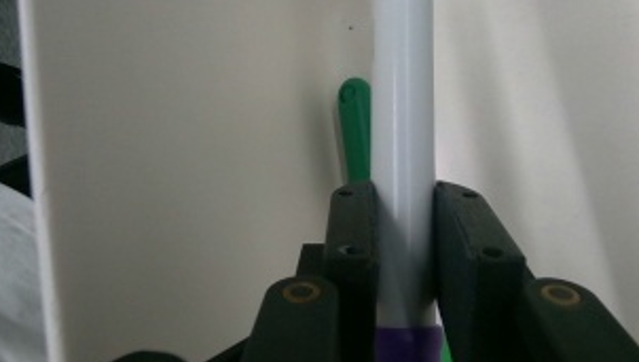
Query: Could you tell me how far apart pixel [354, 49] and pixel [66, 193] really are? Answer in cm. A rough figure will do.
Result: 16 centimeters
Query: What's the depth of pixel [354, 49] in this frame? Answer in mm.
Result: 206 millimeters
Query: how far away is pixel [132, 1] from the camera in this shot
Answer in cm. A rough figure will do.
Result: 9 centimeters
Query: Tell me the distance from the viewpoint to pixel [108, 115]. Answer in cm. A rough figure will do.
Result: 8 centimeters
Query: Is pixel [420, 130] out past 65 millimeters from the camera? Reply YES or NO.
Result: YES
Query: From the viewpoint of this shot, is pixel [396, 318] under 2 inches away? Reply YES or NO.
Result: NO
